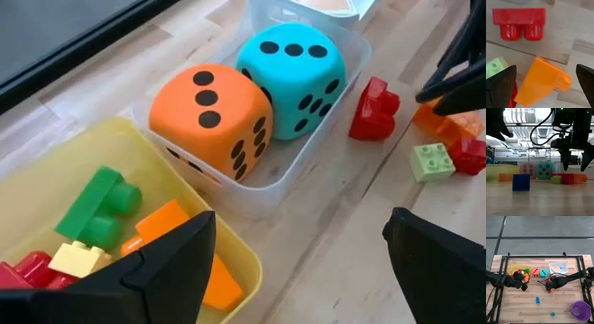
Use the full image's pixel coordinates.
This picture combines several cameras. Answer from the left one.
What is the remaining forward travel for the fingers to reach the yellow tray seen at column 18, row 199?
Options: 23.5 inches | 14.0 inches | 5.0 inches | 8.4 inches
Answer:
5.0 inches
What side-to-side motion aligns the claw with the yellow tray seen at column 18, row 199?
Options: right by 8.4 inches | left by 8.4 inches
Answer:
left by 8.4 inches
